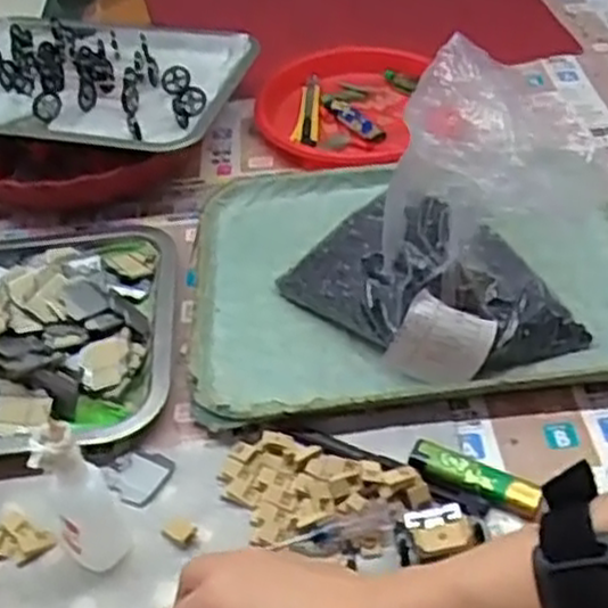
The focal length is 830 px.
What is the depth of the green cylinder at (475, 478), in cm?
49.7
